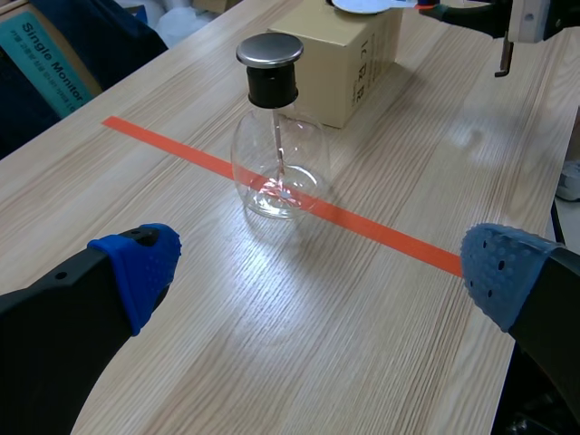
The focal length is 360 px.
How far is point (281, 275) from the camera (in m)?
0.316
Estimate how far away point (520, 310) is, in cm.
8.6
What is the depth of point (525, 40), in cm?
29.0
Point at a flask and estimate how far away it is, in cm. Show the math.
Location: (281, 162)
Opposite edges: (280, 33), (280, 217)
Apparent size = 217 − 33 = 184 px
Real size ≈ 15.9 cm
Depth = focal length × real size / apparent size = 360 × 15.9 / 184 = 31.1 cm
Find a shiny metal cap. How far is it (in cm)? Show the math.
Location: (268, 50)
Opposite edges: (236, 50), (303, 50)
Apparent size = 303 − 236 = 67 px
Real size ≈ 4.7 cm
Depth = focal length × real size / apparent size = 360 × 4.7 / 67 = 25.3 cm
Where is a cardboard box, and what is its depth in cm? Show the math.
Location: (37, 50)
Opposite edges: (24, 75), (64, 36)
Apparent size = √((64 − 24)² + (75 − 36)²) = 56 px
Real size ≈ 8.0 cm
Depth = focal length × real size / apparent size = 360 × 8.0 / 56 = 51.4 cm
